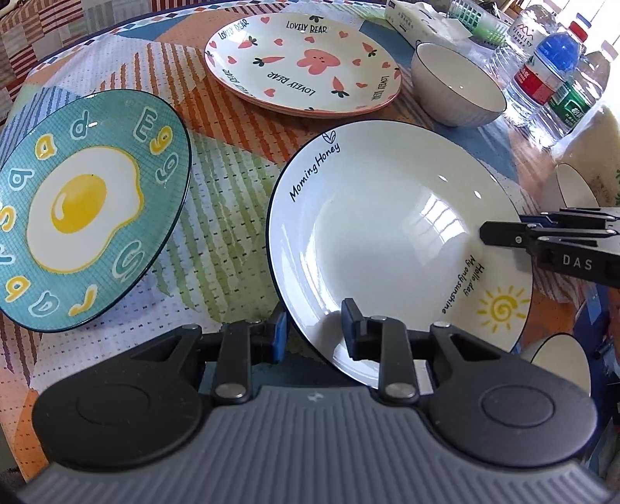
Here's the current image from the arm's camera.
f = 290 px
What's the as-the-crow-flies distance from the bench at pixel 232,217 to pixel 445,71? 29.4 centimetres
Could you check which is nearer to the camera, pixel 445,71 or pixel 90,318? pixel 90,318
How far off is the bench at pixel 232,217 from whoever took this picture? 19.4 centimetres
